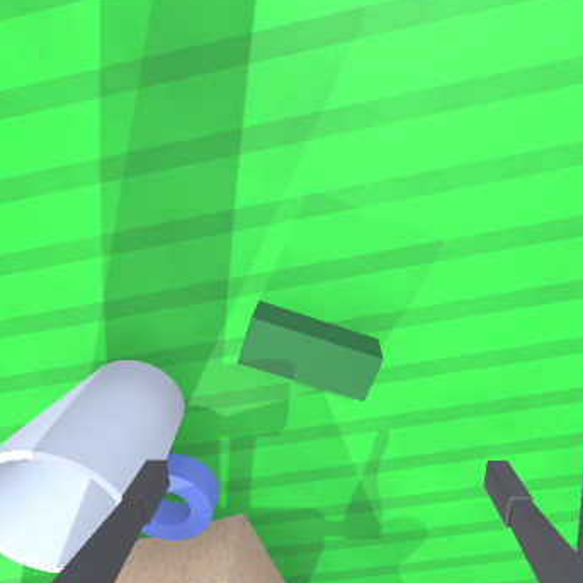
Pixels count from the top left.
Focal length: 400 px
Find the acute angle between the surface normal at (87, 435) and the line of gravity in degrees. ~85 deg
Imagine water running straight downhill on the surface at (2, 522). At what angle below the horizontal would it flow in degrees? ~86 deg
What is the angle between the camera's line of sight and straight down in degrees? ~20 deg
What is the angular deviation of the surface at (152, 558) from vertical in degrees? ~0 deg
